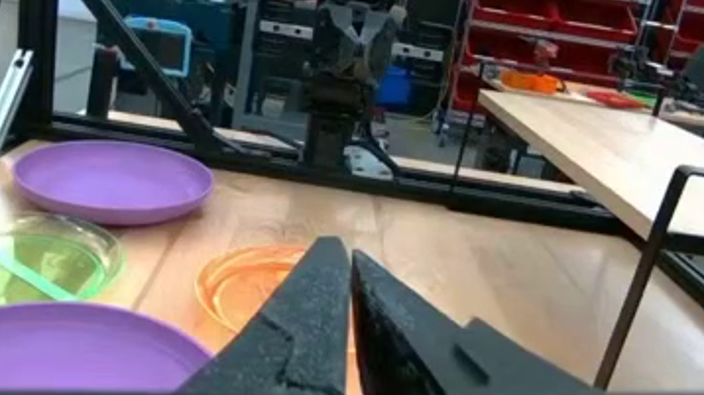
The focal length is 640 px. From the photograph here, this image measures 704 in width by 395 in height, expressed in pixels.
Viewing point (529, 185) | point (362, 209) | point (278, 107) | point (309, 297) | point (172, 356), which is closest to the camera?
point (309, 297)

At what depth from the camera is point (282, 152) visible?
2.573 feet

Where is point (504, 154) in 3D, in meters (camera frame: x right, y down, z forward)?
(0.698, -0.207, 3.077)

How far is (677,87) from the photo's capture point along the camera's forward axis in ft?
11.42

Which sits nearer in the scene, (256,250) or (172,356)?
(172,356)

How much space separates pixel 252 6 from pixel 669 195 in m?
2.53

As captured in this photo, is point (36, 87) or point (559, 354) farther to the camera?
point (36, 87)

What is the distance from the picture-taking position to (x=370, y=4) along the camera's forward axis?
57.3 centimetres

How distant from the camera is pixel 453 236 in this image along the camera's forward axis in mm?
681

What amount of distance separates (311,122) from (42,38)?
0.33 m

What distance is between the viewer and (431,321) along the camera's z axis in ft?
0.25

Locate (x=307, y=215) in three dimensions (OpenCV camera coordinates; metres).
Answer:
(-0.047, 0.017, 0.656)

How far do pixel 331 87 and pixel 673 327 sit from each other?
0.40 m

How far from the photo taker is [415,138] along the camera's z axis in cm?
381.1

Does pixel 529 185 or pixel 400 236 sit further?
pixel 529 185

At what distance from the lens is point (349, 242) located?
2.009ft

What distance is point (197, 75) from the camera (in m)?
2.95

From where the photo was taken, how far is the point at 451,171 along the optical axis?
2.743 feet

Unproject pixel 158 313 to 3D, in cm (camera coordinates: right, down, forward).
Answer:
(-13.5, 8.0, 43.5)

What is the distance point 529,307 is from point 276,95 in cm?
307.4

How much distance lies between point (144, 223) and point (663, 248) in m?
0.39

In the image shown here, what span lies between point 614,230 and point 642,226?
1.446 ft

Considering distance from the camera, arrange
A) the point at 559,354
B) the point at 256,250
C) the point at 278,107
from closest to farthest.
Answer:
the point at 559,354 → the point at 256,250 → the point at 278,107
